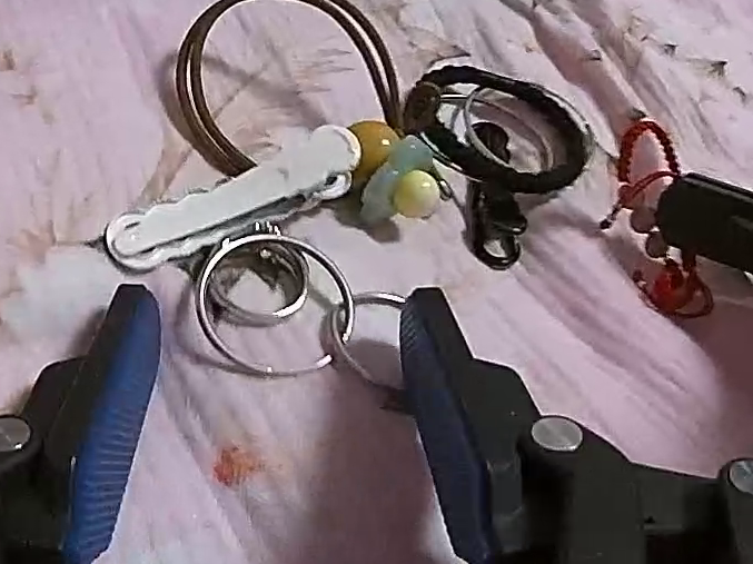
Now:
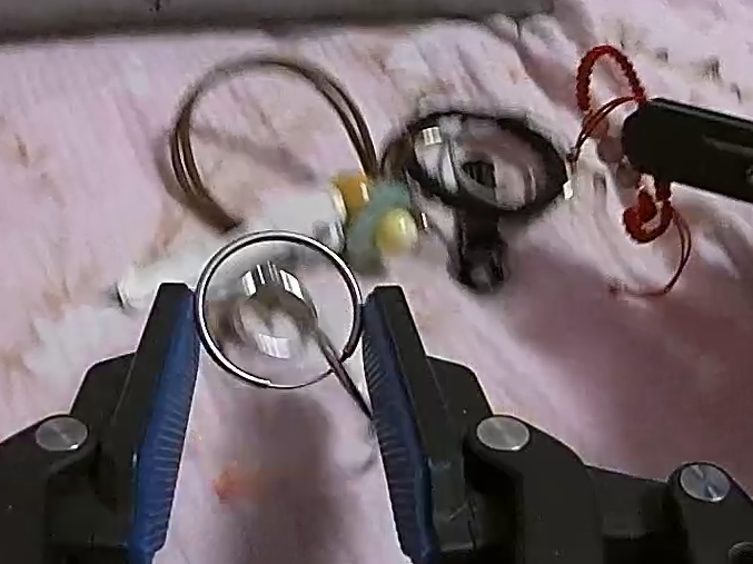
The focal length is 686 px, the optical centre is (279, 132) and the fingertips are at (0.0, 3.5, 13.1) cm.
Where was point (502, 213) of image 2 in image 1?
[518, 185]
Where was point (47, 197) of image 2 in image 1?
[36, 118]
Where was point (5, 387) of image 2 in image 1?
out of view
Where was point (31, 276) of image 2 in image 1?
[14, 206]
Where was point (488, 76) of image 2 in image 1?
[503, 45]
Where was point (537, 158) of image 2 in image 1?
[554, 132]
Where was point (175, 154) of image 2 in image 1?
[180, 83]
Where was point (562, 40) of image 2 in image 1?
[576, 20]
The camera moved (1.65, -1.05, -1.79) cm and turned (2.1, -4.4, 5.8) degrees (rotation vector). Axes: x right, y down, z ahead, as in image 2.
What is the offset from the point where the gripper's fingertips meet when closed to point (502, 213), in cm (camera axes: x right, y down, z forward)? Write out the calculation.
Same point in image 1: (518, 185)
Lens distortion: small
Corrected for the turn = (518, 185) rotated by (-2.1, 4.4, -5.8) degrees = (585, 184)
Parallax in x = 585 - 502 = 83 px
Pixels from centre = 585 - 279 = 306 px
Depth = (focal length · move right - pixels from centre · move ahead) / parallax = (686 · 1.65 - 306 · (-1.79)) / 83 = (1131.9 - (-547.74)) / 83 = 1679.64 / 83 = 20.2 cm
Right of the camera ≈ 6.8 cm
Down from the camera ≈ 2.5 cm
Offset = (right, down, depth) - fingertips = (6.8, 2.5, 20.2) - (0.0, 3.5, 13.1) = (6.8, -1.0, 7.1) cm
Between the fingers? no
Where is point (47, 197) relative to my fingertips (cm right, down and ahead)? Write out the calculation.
Same point in image 1: (36, 118)
Lens distortion: small
Corrected for the turn = (36, 118) rotated by (-2.1, 4.4, -5.8) degrees = (95, 165)
Parallax in x = 95 - 47 = 48 px
Pixels from centre = 95 - 279 = -184 px
Depth = (focal length · move right - pixels from centre · move ahead) / parallax = (686 · 1.65 - (-184) · (-1.79)) / 48 = (1131.9 - 329.36) / 48 = 802.54 / 48 = 16.7 cm
Right of the camera ≈ -5.9 cm
Down from the camera ≈ 1.7 cm
Offset = (right, down, depth) - fingertips = (-5.9, 1.7, 16.7) - (0.0, 3.5, 13.1) = (-5.9, -1.8, 3.6) cm
Between the fingers? no
